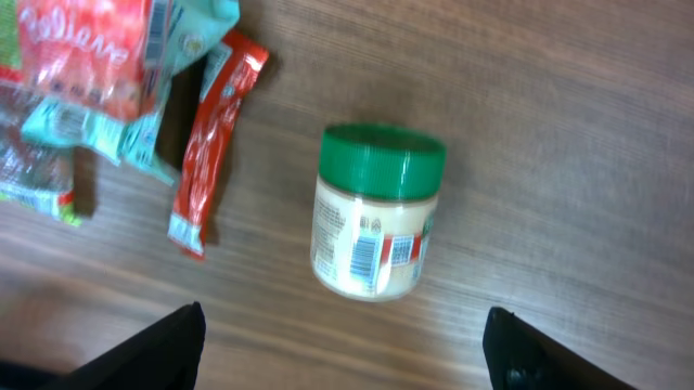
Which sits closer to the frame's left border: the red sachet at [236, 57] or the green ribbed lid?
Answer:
the red sachet
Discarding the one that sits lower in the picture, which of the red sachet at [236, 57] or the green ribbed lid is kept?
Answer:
the red sachet
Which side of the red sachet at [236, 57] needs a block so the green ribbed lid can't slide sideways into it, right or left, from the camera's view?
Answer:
right
